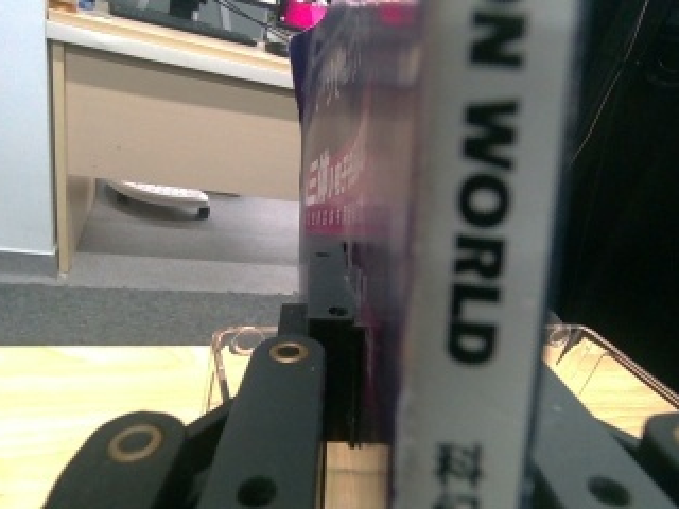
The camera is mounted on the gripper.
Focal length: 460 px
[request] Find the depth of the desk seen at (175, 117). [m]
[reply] Roughly 1.265 m
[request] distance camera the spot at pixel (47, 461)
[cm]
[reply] Roughly 26.9 cm
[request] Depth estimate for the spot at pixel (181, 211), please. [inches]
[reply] Roughly 75.5 in
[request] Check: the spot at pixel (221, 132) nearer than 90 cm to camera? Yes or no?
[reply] No
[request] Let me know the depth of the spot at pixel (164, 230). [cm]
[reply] Roughly 174.4 cm
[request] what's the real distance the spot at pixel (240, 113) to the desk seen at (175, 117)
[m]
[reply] Roughly 0.183 m
